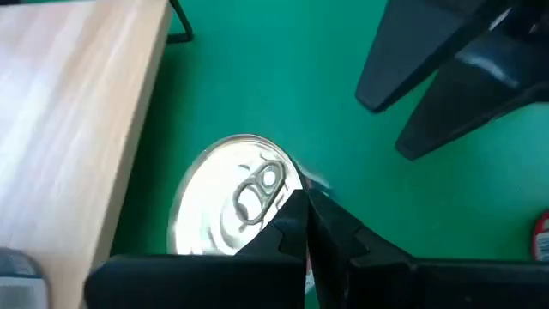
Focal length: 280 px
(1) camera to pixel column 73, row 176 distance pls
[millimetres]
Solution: 163 millimetres
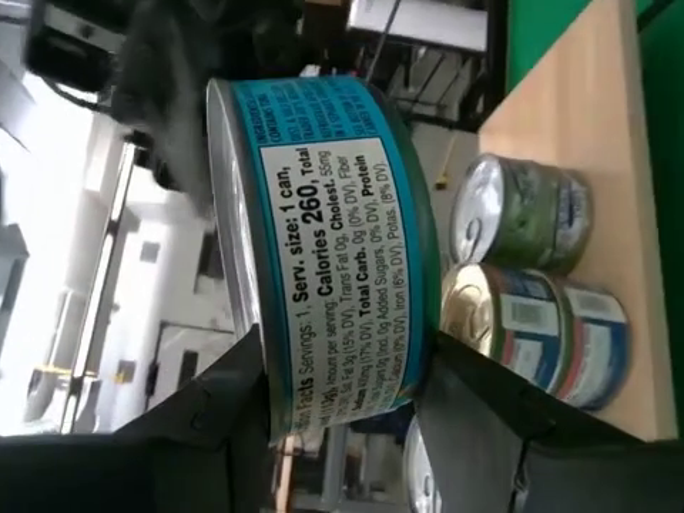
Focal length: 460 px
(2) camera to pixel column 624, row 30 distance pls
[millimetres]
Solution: 316 millimetres
